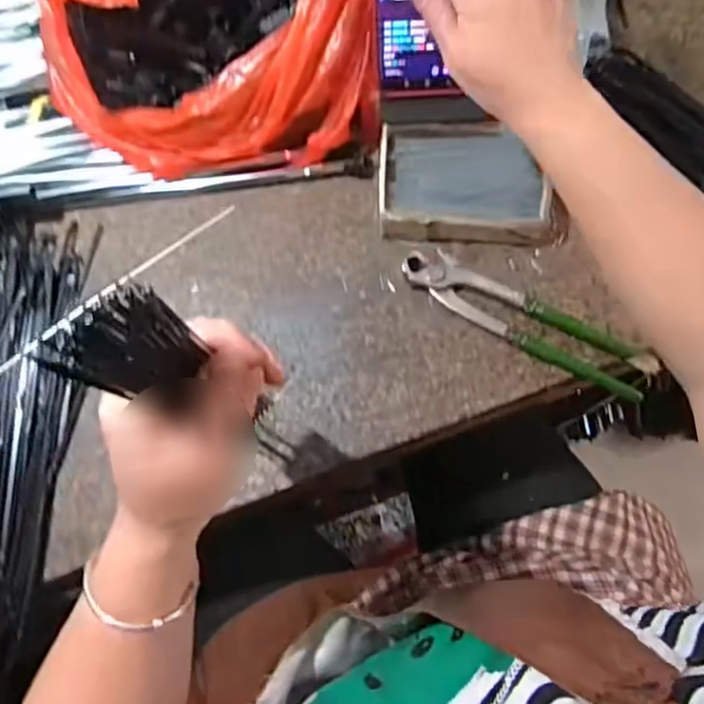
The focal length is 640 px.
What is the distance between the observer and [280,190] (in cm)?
53.8

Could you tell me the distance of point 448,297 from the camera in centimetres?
49.4

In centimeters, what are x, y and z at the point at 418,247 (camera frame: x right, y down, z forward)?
(5.4, -8.5, 51.8)

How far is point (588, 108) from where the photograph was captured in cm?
35.5

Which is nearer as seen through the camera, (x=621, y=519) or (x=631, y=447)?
(x=621, y=519)

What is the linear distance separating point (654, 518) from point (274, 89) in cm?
51.6

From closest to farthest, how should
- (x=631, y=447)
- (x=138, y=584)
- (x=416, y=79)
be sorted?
(x=138, y=584), (x=416, y=79), (x=631, y=447)

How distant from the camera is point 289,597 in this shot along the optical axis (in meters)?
0.608

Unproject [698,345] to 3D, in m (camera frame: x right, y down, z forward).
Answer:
(0.188, -0.004, 0.339)

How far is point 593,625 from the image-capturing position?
29.1 cm

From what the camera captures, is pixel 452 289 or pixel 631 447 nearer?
pixel 452 289

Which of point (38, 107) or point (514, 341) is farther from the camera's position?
point (38, 107)

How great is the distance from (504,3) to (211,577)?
2.494ft

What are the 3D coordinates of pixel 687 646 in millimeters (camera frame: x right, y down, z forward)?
(138, 121, 259)

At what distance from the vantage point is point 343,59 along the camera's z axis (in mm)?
468

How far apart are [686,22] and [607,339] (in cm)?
31.6

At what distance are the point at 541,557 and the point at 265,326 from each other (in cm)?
29.7

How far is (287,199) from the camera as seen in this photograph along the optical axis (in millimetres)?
534

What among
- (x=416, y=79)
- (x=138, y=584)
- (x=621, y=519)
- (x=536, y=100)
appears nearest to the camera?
(x=138, y=584)

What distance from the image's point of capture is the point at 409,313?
1.632ft

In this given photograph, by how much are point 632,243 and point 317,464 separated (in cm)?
26.0

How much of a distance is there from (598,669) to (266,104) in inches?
16.31

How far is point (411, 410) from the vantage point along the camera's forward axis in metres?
0.479
